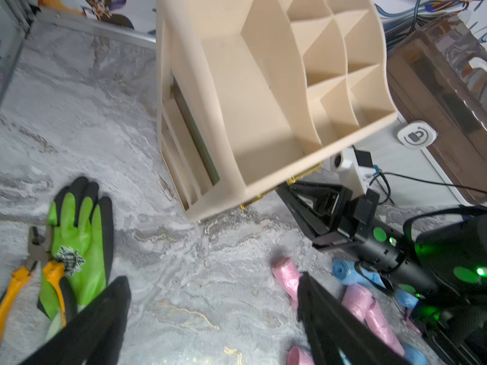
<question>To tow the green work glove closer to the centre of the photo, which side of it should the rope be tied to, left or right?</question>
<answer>right</answer>
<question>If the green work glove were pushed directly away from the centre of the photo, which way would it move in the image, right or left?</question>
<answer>left</answer>
